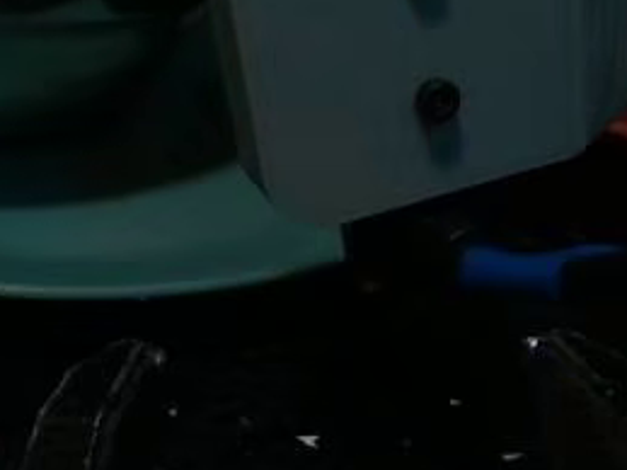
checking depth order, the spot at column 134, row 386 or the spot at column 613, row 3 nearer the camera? the spot at column 134, row 386
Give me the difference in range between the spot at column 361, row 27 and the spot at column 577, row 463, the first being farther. 0.8 inches
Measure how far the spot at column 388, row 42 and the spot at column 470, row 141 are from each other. 0.7 inches
